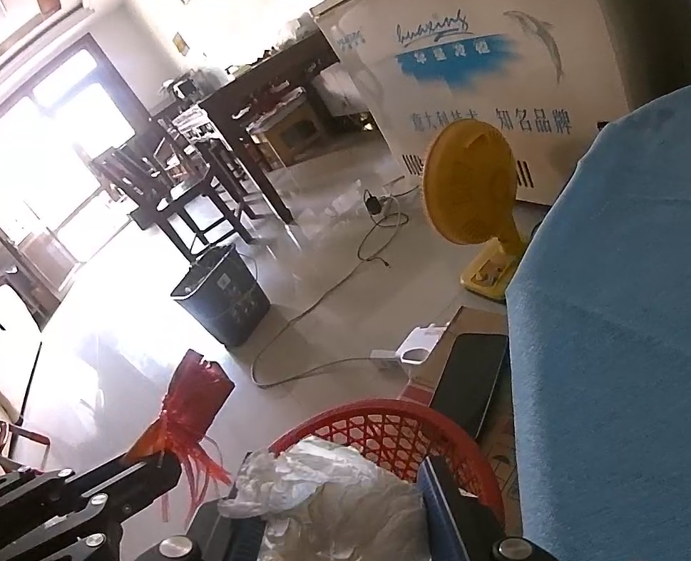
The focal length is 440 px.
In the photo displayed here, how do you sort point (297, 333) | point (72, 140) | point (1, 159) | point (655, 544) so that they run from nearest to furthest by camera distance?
point (655, 544), point (297, 333), point (1, 159), point (72, 140)

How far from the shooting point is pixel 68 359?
2.689 metres

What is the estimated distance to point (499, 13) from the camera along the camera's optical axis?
88.9cm

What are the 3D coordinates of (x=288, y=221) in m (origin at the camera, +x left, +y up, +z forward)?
(0.299, 0.317, 2.303)

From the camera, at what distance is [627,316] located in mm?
226

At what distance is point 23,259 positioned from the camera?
4.024 metres

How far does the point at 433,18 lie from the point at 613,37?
0.517m

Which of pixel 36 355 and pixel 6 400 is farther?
pixel 36 355

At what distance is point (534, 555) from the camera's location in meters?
0.063

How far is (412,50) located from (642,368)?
127.4 cm

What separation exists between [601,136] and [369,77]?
125.5 centimetres

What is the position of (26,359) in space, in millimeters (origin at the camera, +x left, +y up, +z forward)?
(2737, -568, 2990)

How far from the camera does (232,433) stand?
1.254 meters

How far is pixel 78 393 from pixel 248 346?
1395 mm

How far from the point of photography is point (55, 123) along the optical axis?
460.0cm

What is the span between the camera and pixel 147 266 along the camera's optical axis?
10.280 feet

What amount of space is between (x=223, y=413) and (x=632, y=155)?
133.7 cm

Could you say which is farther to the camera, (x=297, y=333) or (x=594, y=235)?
(x=297, y=333)

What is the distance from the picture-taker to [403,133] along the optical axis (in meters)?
1.584

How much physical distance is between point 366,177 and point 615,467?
7.237ft

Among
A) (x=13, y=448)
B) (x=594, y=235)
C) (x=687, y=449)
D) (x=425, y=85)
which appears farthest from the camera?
(x=13, y=448)

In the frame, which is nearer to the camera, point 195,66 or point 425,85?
point 425,85

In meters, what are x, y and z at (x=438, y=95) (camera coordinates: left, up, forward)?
(-0.293, 0.595, 1.287)
